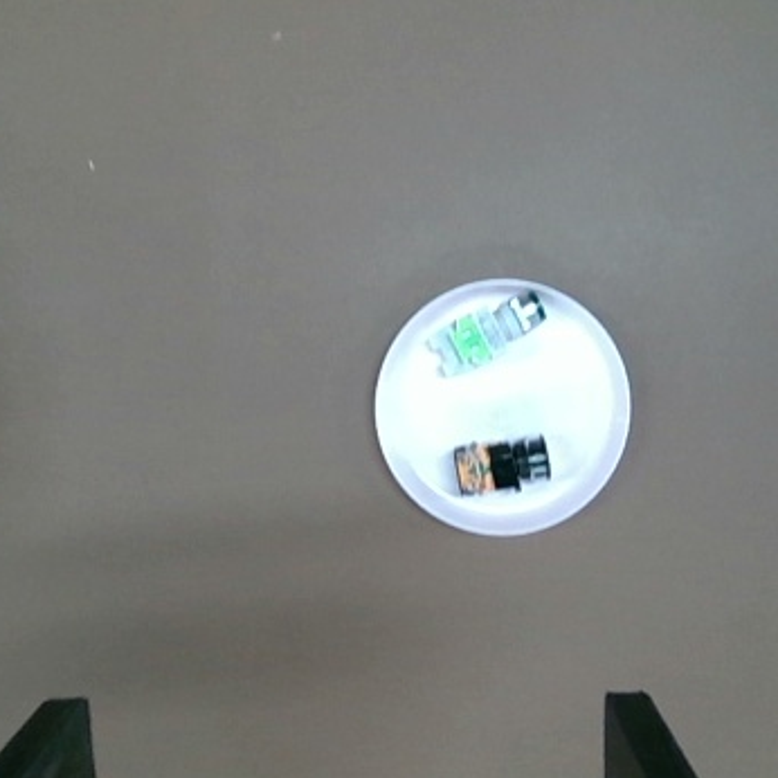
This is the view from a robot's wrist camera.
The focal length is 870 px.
Q: the white plate, width
A: 18.3 centimeters
